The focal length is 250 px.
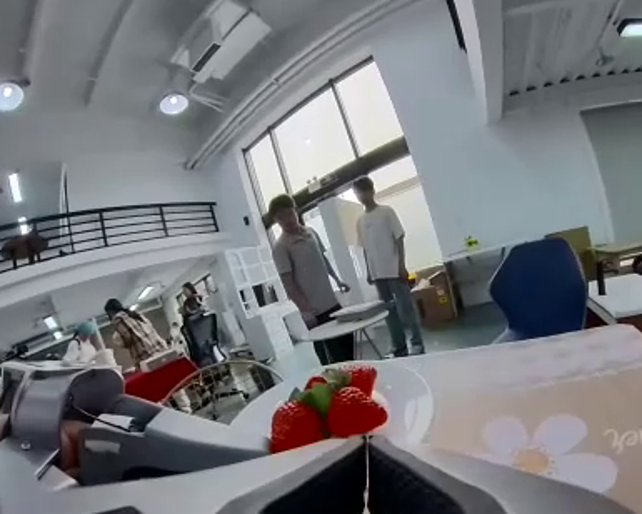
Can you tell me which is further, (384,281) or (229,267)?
(229,267)

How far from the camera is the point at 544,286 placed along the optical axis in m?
0.799

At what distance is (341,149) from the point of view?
4.592m

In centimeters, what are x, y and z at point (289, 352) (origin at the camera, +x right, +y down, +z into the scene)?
(-53.2, 148.5, 378.0)

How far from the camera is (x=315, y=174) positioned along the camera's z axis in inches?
194.41

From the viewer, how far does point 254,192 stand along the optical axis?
231.10 inches

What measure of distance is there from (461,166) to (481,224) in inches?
34.58

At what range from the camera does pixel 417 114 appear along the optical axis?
352.0cm

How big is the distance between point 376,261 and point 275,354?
2395 millimetres

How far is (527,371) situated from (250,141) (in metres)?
6.496

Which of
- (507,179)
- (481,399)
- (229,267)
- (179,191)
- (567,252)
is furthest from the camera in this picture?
(179,191)

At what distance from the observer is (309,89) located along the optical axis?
472.5cm

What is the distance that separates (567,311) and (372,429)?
1.095 meters

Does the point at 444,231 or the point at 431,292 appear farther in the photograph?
the point at 444,231

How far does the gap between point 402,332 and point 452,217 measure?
6.416 ft

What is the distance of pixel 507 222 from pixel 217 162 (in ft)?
20.682

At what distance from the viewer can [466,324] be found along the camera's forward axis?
2.524m

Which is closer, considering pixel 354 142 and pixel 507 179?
pixel 507 179

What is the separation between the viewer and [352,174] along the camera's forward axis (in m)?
4.460

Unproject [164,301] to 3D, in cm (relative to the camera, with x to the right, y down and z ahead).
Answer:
(-470.1, 112.9, 704.4)

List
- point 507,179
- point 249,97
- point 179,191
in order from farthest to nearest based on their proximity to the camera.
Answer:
1. point 179,191
2. point 249,97
3. point 507,179

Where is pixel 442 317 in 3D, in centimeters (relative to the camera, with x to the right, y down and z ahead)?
(155.8, 74.8, 290.5)

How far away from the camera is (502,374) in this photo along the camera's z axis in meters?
0.340
